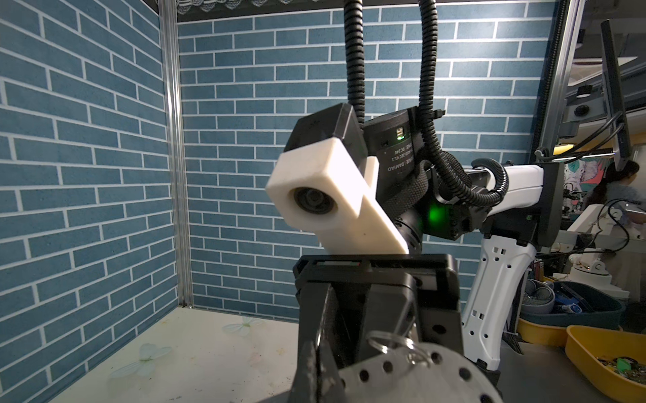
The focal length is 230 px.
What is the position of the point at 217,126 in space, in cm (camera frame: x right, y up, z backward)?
(-30.3, 27.5, -70.7)

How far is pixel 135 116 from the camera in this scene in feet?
1.97

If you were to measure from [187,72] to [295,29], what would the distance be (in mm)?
350

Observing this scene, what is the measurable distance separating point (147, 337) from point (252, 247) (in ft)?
1.17

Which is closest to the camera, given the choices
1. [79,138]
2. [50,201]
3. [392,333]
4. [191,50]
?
[392,333]

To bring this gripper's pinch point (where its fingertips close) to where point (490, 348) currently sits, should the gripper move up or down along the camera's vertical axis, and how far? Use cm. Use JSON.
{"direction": "down", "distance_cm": 13.7}

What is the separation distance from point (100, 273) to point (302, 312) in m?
0.66

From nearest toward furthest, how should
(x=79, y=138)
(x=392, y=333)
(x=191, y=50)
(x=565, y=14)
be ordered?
(x=392, y=333), (x=79, y=138), (x=565, y=14), (x=191, y=50)

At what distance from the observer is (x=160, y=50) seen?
665 millimetres

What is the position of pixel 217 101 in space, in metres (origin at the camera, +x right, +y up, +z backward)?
(-0.298, 0.340, -0.694)

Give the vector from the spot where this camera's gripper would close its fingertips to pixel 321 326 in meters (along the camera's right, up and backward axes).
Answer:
(0.004, 0.005, -0.010)

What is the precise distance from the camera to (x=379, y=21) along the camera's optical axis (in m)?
0.58

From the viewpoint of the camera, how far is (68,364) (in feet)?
1.58

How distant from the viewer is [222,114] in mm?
698

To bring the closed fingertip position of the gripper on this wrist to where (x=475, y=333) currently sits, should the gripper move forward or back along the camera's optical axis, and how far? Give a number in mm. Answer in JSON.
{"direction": "forward", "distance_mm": 268}

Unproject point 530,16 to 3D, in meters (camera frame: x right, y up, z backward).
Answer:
(0.510, 0.450, -0.537)

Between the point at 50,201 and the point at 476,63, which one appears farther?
the point at 476,63

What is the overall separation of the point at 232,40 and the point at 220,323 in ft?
2.56

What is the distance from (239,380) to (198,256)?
1.454 ft

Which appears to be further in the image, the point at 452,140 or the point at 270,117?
the point at 270,117

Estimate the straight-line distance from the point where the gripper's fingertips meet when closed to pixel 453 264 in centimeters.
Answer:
7.9

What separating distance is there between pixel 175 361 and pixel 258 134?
1.970ft

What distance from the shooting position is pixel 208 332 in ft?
2.11

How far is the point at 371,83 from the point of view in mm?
612

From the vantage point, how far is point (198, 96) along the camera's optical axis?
70.1cm

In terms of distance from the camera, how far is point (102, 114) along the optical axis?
52.1 cm

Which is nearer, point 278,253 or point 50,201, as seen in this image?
point 50,201
